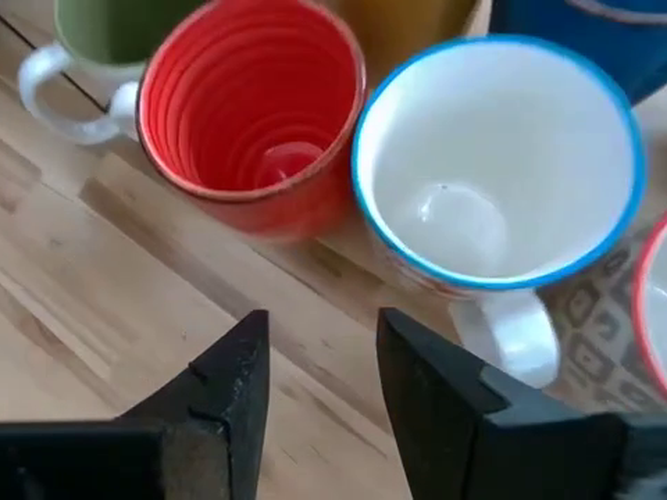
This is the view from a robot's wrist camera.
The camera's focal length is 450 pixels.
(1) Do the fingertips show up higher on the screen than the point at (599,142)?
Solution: No
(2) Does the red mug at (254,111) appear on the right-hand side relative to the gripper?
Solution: No
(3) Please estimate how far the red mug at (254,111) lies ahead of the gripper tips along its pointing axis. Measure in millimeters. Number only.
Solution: 142
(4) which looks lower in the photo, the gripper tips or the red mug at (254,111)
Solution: The gripper tips
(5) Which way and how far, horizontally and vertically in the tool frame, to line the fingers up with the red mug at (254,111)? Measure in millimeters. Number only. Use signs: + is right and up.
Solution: (-25, 42)
